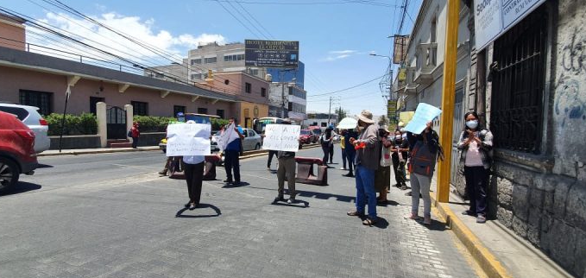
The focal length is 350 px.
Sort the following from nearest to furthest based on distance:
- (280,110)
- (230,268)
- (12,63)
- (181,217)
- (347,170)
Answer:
(230,268) < (181,217) < (347,170) < (12,63) < (280,110)

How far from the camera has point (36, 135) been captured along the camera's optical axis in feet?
35.4

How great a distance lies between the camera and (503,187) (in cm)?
548

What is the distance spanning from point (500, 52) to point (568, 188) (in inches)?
130

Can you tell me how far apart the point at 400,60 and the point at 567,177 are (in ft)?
113

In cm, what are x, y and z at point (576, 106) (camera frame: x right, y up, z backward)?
(306, 35, -389)

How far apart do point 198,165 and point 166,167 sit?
4305 millimetres

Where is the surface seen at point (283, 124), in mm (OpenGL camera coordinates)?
(-223, 319, -7791)

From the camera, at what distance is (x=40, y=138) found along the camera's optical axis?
36.3 ft

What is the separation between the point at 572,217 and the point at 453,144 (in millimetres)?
5474

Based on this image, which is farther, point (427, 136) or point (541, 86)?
point (427, 136)

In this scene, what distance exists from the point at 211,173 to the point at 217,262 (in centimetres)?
602

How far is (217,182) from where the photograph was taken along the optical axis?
9235 millimetres

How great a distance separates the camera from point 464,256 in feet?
15.0

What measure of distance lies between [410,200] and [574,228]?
4.37 metres

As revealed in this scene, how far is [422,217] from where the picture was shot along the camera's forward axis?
6295 millimetres

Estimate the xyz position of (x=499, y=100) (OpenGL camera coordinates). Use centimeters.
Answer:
(356, 66, -617)

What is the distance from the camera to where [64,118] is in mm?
17740

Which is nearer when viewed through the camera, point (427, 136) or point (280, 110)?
point (427, 136)

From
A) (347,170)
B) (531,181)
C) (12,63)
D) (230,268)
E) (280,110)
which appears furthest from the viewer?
(280,110)

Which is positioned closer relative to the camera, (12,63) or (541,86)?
(541,86)

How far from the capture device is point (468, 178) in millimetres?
6063

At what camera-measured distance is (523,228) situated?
4.82 m
